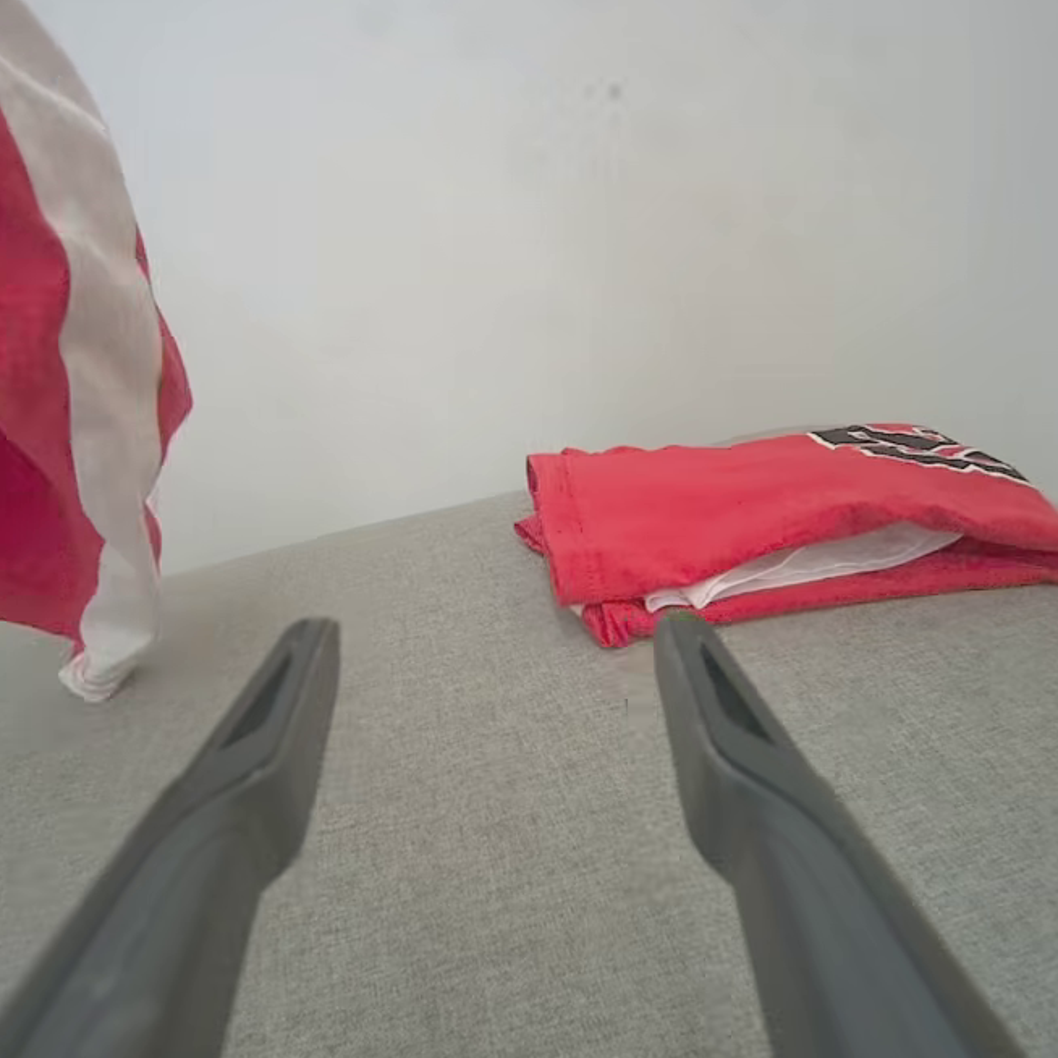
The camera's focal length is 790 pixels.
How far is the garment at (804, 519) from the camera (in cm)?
32.5
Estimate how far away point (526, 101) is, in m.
0.512
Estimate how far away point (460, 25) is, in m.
0.487
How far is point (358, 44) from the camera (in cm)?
48.2
